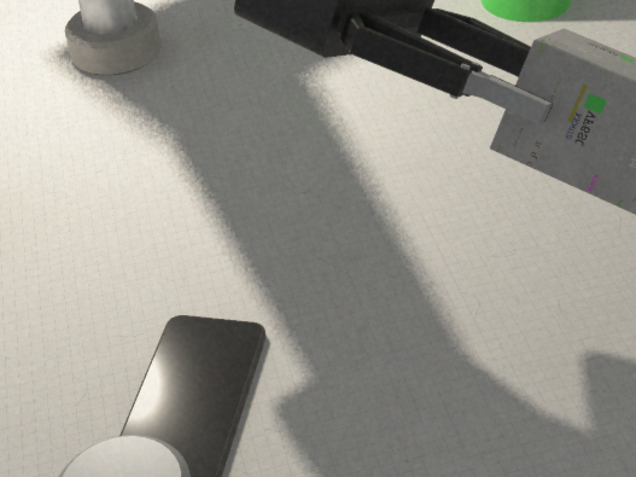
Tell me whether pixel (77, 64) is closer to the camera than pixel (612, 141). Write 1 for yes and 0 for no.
0
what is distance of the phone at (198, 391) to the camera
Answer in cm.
71.4cm.
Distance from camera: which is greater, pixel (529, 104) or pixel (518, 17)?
Pixel (518, 17).
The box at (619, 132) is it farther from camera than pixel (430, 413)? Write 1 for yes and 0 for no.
0
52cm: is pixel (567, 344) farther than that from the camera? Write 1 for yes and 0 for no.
1
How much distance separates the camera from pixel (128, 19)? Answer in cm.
101.2cm.
